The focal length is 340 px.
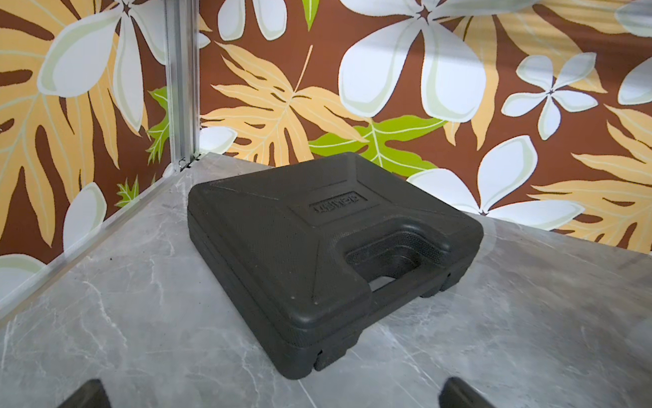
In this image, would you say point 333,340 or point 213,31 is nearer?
point 333,340

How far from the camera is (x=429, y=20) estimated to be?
1.442 feet

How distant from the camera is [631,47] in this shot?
43.1 cm

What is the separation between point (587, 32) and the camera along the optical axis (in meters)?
0.43

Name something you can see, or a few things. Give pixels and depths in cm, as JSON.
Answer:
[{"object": "smooth grey marbled bench", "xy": [157, 380], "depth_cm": 21.6}]

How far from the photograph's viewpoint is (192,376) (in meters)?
0.22

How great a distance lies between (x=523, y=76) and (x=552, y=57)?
0.03 meters

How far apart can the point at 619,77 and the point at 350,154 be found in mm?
311

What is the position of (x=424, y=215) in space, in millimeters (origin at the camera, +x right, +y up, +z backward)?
(90, -10, -339)

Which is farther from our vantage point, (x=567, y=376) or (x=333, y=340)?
(x=567, y=376)

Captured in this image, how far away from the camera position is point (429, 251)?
317 millimetres

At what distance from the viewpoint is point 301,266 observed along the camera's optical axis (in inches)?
9.59

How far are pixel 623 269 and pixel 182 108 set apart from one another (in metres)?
0.61

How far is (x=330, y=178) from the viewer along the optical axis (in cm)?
36.8

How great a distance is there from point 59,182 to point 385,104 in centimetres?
41.5

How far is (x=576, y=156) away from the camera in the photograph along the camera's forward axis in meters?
0.49

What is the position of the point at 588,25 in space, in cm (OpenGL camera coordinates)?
(28.2, 18.4, -42.6)

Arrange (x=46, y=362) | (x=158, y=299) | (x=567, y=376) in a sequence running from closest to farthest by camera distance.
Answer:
1. (x=46, y=362)
2. (x=158, y=299)
3. (x=567, y=376)
